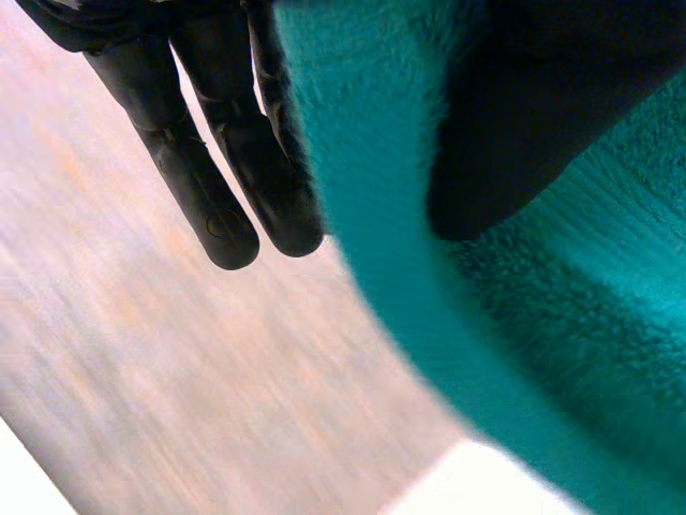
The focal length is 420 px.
> Tell me the distance from the viewpoint to the point at [301, 351]. (in centimeters) A rough figure will do. Number only.
53
> How far into the scene is the point at [150, 216], counting from the camera? (in centimeters) A rough figure will do. Number only.
51
> How far away from the viewer does the point at [113, 386] sit? (in centimeters) A rough figure will do. Number only.
50
> What's the depth to the point at [249, 347]? (in centimeters) A rough figure will do. Number only.
52
